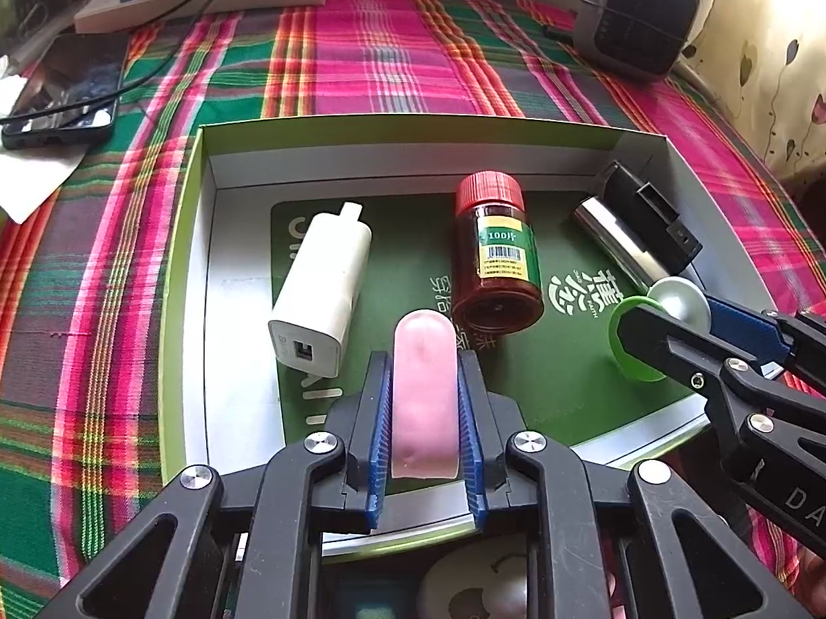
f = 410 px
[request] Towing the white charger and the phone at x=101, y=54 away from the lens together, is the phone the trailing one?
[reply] No
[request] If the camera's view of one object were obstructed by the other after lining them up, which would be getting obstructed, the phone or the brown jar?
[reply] The phone
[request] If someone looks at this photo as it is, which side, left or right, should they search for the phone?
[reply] Left
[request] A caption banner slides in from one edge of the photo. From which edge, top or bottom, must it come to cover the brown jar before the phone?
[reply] Bottom
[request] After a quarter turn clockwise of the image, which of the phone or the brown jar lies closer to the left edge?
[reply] The brown jar
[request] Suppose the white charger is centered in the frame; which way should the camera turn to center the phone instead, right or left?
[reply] Left
